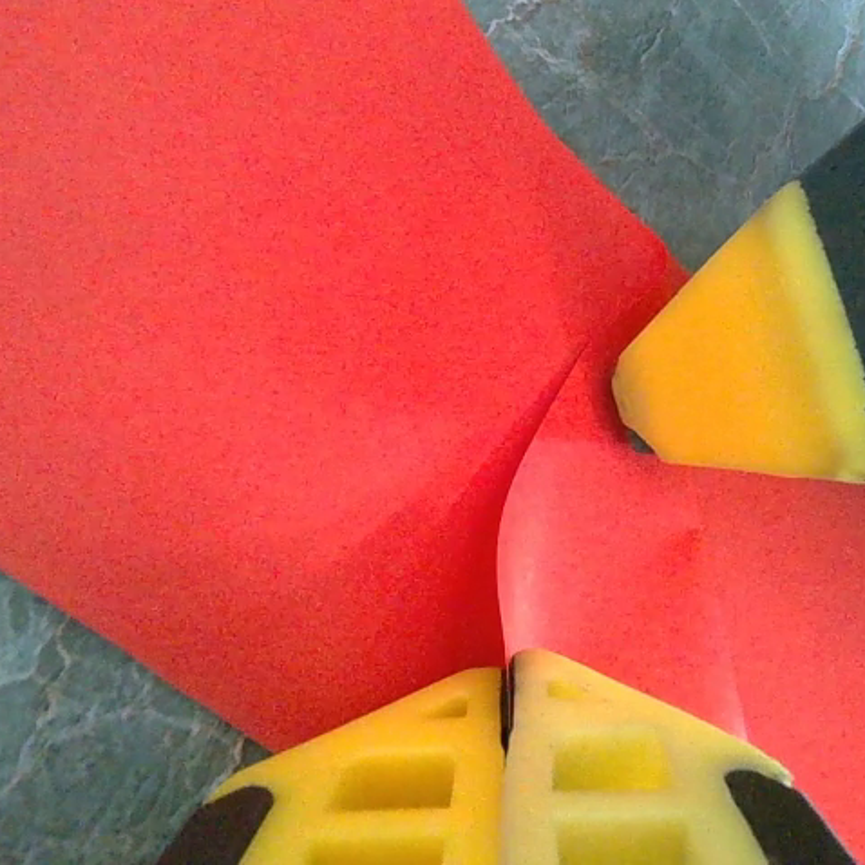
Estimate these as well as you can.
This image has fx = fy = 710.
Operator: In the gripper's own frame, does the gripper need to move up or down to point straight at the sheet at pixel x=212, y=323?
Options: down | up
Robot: up
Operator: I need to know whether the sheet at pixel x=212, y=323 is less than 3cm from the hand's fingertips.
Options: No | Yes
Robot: No
